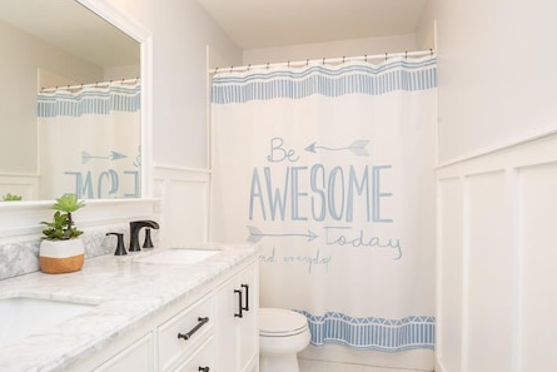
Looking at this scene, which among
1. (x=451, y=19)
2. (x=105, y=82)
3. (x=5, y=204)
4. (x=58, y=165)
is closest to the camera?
(x=5, y=204)

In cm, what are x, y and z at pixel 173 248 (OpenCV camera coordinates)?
(-50, 30, 165)

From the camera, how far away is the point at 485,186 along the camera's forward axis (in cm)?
132

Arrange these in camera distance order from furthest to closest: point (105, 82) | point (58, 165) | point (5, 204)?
1. point (105, 82)
2. point (58, 165)
3. point (5, 204)

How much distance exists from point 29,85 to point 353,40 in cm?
248

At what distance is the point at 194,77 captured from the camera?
2.23 m

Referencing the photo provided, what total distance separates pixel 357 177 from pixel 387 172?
0.18m

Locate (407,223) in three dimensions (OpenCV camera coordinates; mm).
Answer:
(789, 234, 2203)

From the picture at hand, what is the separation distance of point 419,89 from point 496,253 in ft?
4.33

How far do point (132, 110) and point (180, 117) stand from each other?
46cm

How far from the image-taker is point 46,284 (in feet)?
3.10

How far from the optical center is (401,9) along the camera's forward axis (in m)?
2.46

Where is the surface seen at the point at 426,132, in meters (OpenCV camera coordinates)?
(0.90, -0.33, 2.21)

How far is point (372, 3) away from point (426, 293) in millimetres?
1886

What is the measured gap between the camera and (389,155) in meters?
2.24

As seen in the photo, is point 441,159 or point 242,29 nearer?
point 441,159

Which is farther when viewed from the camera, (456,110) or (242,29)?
(242,29)

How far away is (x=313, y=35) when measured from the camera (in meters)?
2.84

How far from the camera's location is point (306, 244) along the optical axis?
2322 millimetres

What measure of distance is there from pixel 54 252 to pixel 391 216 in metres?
1.81

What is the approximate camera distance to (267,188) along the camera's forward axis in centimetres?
238

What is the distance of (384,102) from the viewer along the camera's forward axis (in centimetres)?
225

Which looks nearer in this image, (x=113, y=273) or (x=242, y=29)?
(x=113, y=273)
